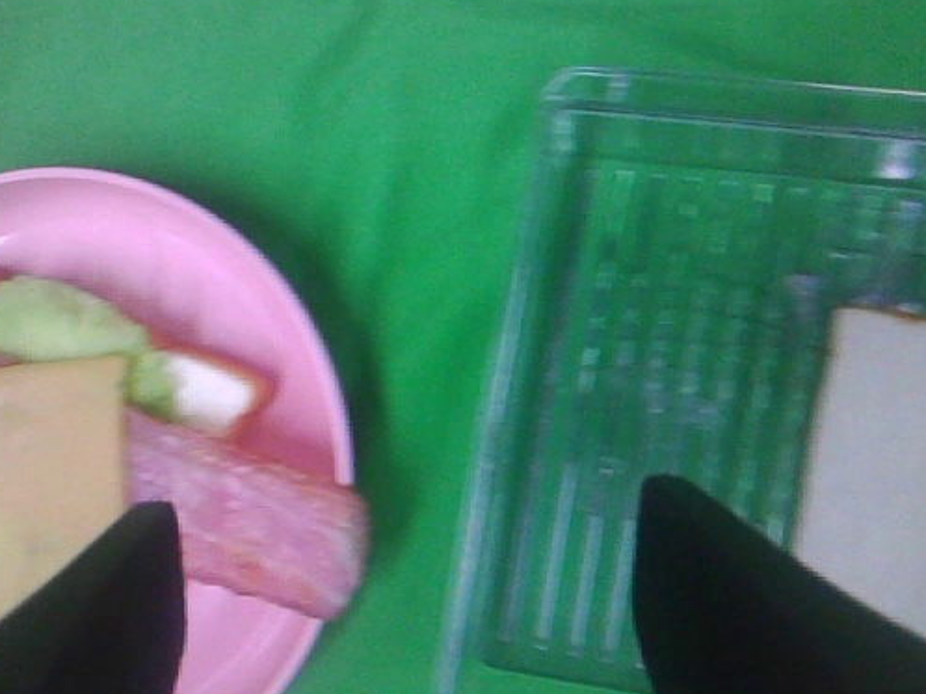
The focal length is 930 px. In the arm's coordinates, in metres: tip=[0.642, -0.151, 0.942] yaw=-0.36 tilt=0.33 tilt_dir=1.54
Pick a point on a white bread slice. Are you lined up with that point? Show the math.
White bread slice: pixel (893, 505)
Spot straight below the gripper: (440, 373)
Gap right in the picture ≈ 0.148 m
Gap up in the picture ≈ -0.038 m
Picture right, in the arm's axes = (cos(yaw), sin(yaw)) = (cos(-0.36), sin(-0.36)) = (0.936, -0.352)
Picture up, in the arm's axes = (-sin(yaw), cos(yaw)) = (0.352, 0.936)
Move = gap right × picture right + gap up × picture up = 0.148 × (0.936, -0.352) + (-0.038) × (0.352, 0.936) = (0.125, -0.088) m
New position = tip + move = (0.642, -0.151) + (0.125, -0.088) = (0.767, -0.239) m
Distance to move = √(0.125² + (-0.088)²) = 0.153 m
Lined up (within 0.02 m)? 0.153 ≥ 0.02, so no
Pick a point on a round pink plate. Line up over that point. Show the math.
Round pink plate: pixel (112, 235)
Spot straight below the gripper: (440, 373)
Gap right in the picture ≈ -0.117 m
Gap up in the picture ≈ 0.048 m
Picture right, in the arm's axes = (cos(yaw), sin(yaw)) = (cos(-0.36), sin(-0.36)) = (0.936, -0.352)
Picture up, in the arm's axes = (-sin(yaw), cos(yaw)) = (0.352, 0.936)
Move = gap right × picture right + gap up × picture up = -0.117 × (0.936, -0.352) + 0.048 × (0.352, 0.936) = (-0.093, 0.086) m
New position = tip + move = (0.642, -0.151) + (-0.093, 0.086) = (0.549, -0.065) m
Distance to move = √((-0.093)² + 0.086²) = 0.127 m
Already lined up (within 0.02 m)? 0.127 ≥ 0.02, so no
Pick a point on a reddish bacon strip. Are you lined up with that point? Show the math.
Reddish bacon strip: pixel (272, 533)
Spot straight below the gripper: (440, 373)
Gap right in the picture ≈ -0.052 m
Gap up in the picture ≈ -0.049 m
Picture right, in the arm's axes = (cos(yaw), sin(yaw)) = (cos(-0.36), sin(-0.36)) = (0.936, -0.352)
Picture up, in the arm's axes = (-sin(yaw), cos(yaw)) = (0.352, 0.936)
Move = gap right × picture right + gap up × picture up = -0.052 × (0.936, -0.352) + (-0.049) × (0.352, 0.936) = (-0.066, -0.028) m
New position = tip + move = (0.642, -0.151) + (-0.066, -0.028) = (0.576, -0.179) m
Distance to move = √((-0.066)² + (-0.028)²) = 0.072 m
Lined up (within 0.02 m)? 0.072 ≥ 0.02, so no
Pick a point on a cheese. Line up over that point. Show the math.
Cheese: pixel (15, 451)
Spot straight below the gripper: (440, 373)
Gap right in the picture ≈ -0.140 m
Gap up in the picture ≈ -0.025 m
Picture right, in the arm's axes = (cos(yaw), sin(yaw)) = (cos(-0.36), sin(-0.36)) = (0.936, -0.352)
Picture up, in the arm's axes = (-sin(yaw), cos(yaw)) = (0.352, 0.936)
Move = gap right × picture right + gap up × picture up = -0.140 × (0.936, -0.352) + (-0.025) × (0.352, 0.936) = (-0.140, 0.026) m
New position = tip + move = (0.642, -0.151) + (-0.140, 0.026) = (0.502, -0.125) m
Distance to move = √((-0.140)² + 0.026²) = 0.142 m
Already lined up (within 0.02 m)? 0.142 ≥ 0.02, so no
